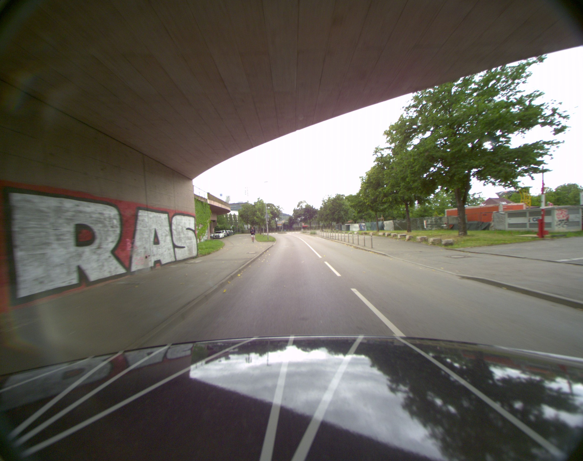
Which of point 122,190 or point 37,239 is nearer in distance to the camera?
point 37,239

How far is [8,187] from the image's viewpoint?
4.05 metres

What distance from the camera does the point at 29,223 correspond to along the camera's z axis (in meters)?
4.32

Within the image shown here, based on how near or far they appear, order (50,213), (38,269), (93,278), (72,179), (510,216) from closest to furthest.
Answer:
(38,269)
(50,213)
(72,179)
(93,278)
(510,216)

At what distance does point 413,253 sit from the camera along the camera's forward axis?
435 inches

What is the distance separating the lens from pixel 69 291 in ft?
16.5

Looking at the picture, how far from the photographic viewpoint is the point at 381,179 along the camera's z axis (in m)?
21.7

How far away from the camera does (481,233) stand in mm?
16292

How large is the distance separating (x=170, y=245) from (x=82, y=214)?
13.2 ft

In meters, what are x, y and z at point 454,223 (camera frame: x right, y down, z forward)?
(17.98, -0.99, 22.78)

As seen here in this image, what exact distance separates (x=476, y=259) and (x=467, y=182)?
9.20m

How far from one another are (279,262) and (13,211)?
8.52m

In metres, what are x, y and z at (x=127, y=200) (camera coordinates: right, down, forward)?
(-5.60, -1.10, 6.95)

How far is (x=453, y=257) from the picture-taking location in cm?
928

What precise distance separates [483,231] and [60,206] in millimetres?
25365

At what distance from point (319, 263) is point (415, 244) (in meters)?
9.07

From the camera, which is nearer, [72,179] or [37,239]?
[37,239]

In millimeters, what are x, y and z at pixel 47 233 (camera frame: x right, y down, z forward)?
(-5518, 12, 4614)

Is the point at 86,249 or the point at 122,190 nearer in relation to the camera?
the point at 86,249

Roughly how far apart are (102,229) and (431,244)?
1627cm

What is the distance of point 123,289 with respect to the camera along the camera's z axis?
5879mm

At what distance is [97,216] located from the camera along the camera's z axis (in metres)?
5.83

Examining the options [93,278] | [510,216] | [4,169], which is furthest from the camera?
[510,216]
